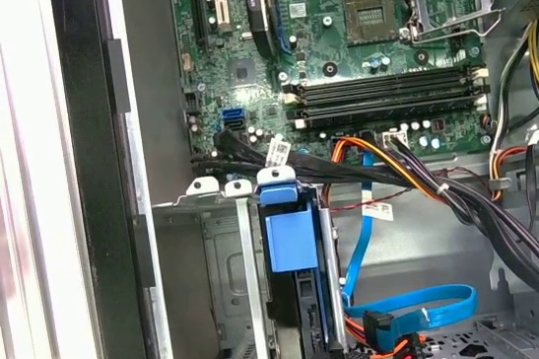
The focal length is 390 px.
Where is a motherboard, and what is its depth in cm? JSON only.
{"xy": [374, 38], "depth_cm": 31.6}
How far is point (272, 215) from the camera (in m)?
0.183
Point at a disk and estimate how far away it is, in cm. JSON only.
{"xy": [293, 231], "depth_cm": 18.0}
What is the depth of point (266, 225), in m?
0.181
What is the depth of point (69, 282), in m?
0.342
